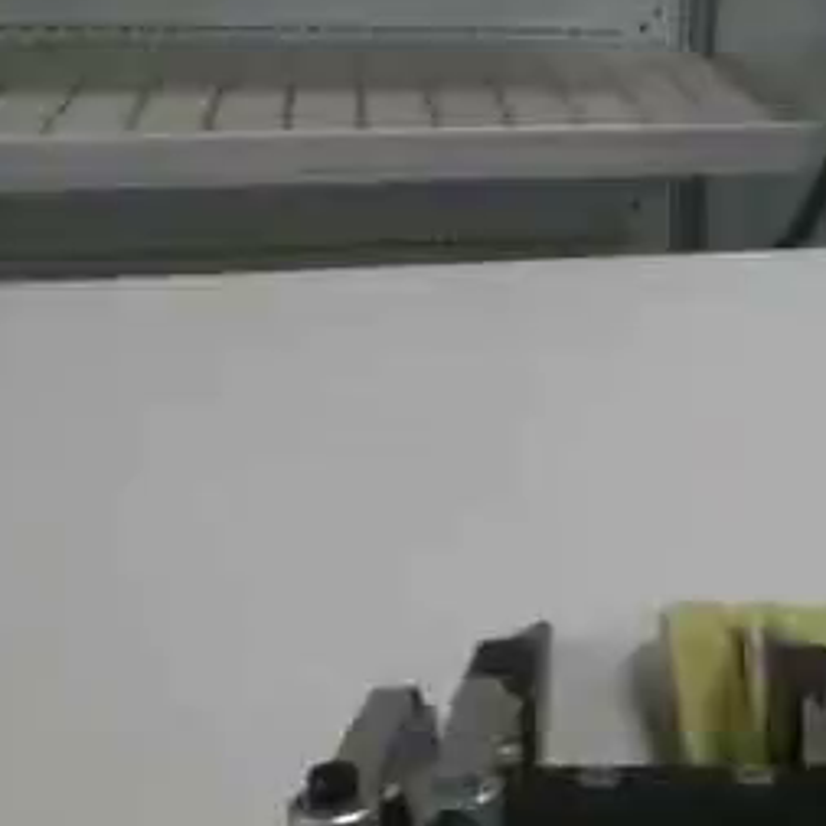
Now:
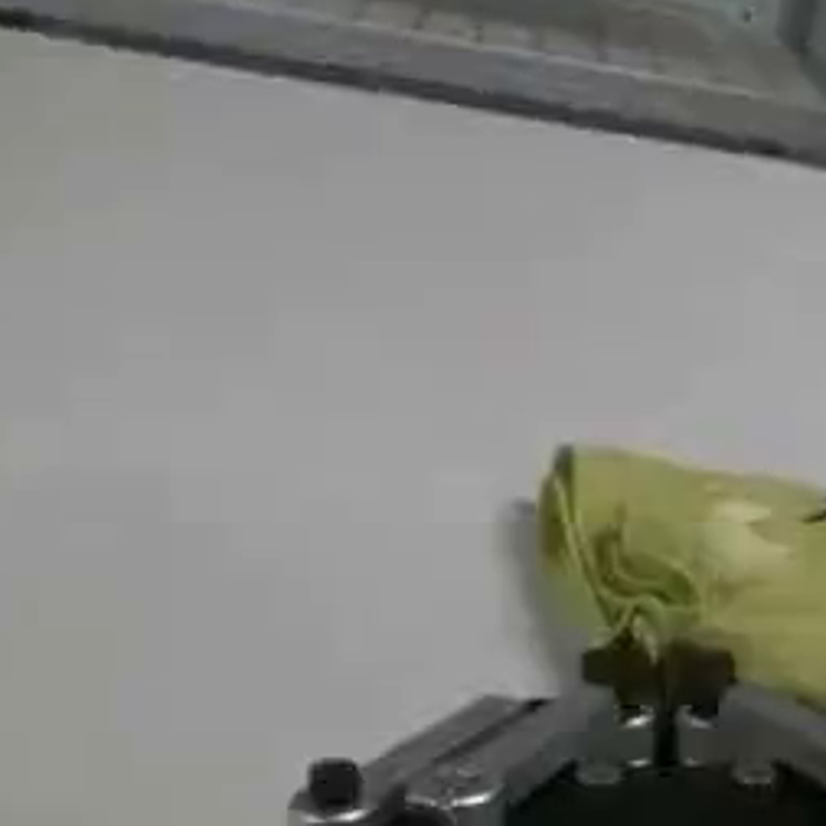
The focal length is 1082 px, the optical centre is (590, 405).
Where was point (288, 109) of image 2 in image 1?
[169, 343]
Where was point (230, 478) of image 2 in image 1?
out of view
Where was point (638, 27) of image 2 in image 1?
[530, 66]
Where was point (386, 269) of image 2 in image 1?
[401, 654]
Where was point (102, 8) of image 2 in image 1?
out of view
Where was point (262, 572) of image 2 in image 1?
out of view
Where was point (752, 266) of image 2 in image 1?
out of view
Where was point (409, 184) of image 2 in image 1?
[378, 445]
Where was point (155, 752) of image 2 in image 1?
out of view
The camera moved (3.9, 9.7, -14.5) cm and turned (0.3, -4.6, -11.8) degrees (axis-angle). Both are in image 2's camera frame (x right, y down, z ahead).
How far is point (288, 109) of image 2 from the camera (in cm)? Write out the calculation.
Match in image 1: (169, 343)
Lens distortion: small
Corrected for the turn = (169, 343) rotated by (-0.3, 4.6, 11.8) degrees = (286, 276)
Disparity in y = 276 − 109 = 167 px
Pixels from centre = 276 − 405 = -129 px
Depth = (focal length × move down − pixels from centre × move ahead) ÷ disparity = (1082 × 9.7 − (-129) × (-14.5)) ÷ 167 = (10495.4 − 1870.5) ÷ 167 = 8624.9 ÷ 167 = 51.6 cm
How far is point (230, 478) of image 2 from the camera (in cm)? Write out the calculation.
Match in image 1: out of view, so can't triangulate
Depth by eye ≈ 26.5 cm
